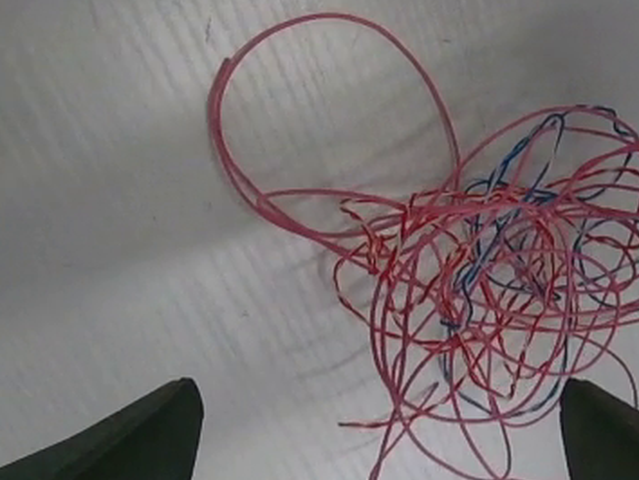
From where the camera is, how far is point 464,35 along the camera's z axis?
0.213 metres

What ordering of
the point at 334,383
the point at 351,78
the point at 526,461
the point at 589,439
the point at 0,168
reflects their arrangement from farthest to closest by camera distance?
the point at 526,461, the point at 334,383, the point at 351,78, the point at 0,168, the point at 589,439

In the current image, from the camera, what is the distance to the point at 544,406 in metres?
0.260

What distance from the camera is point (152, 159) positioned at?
0.643 ft

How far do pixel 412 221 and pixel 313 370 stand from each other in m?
0.058

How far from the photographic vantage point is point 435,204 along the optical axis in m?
0.224

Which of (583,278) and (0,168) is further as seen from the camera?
(583,278)

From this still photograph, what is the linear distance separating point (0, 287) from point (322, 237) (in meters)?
0.089

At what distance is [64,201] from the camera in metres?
0.192

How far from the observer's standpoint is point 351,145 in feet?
0.693

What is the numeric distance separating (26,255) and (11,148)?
0.028 m

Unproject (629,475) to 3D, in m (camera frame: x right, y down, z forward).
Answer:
(0.047, 0.036, 0.100)

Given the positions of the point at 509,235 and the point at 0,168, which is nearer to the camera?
the point at 0,168

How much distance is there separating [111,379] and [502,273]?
131 millimetres

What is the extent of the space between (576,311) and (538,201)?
0.048 m

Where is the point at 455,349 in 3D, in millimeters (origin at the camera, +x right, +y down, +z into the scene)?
(47, 39, 243)

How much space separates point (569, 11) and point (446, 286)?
0.095 meters

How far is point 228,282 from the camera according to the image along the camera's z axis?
0.690 feet

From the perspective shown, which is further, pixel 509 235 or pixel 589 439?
pixel 509 235

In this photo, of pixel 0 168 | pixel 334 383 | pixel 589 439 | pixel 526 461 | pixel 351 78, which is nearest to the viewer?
pixel 589 439

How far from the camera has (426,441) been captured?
24.7 centimetres

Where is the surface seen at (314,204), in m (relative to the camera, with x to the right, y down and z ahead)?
(-0.002, -0.010, 0.213)

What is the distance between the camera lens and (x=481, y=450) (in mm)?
256
